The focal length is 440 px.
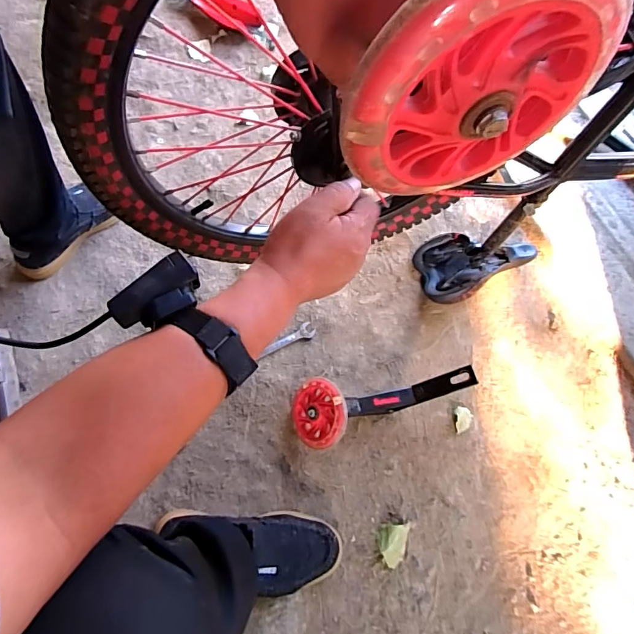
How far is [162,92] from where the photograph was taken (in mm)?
935

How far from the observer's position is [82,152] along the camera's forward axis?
1.169 ft

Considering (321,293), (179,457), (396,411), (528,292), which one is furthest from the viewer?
(528,292)

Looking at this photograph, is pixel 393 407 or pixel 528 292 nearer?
pixel 393 407

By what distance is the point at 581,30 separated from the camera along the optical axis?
154mm

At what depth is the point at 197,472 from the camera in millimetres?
702

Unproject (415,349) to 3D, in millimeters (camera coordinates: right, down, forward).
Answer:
(180, 58, 839)

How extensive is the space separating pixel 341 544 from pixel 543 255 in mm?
665

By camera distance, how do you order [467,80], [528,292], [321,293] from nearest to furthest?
[467,80] → [321,293] → [528,292]

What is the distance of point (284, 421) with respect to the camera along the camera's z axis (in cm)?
75.6

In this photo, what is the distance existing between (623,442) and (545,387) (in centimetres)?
14.5

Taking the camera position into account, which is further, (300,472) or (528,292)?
(528,292)

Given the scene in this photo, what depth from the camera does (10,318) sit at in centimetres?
72.3

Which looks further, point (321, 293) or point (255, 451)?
point (255, 451)

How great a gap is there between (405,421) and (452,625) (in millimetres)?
292

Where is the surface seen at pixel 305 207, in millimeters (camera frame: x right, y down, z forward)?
(-10, -89, 350)

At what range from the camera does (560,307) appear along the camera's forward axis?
88.4 cm

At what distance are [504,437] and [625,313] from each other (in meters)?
0.342

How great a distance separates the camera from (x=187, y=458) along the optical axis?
2.322ft

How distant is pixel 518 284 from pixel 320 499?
1.816 feet

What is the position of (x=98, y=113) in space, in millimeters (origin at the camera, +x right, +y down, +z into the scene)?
(-179, -166, 330)

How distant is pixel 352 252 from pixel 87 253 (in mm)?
620

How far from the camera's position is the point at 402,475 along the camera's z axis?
30.01 inches
